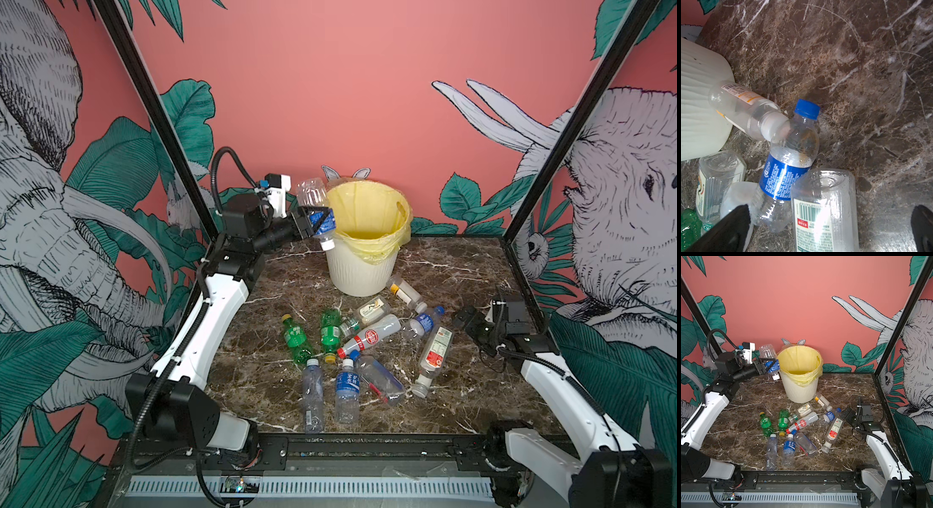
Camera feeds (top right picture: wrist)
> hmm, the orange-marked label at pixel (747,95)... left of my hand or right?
left
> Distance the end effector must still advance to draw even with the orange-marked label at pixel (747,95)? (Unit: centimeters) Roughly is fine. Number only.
17
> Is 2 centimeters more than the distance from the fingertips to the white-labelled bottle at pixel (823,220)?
No.
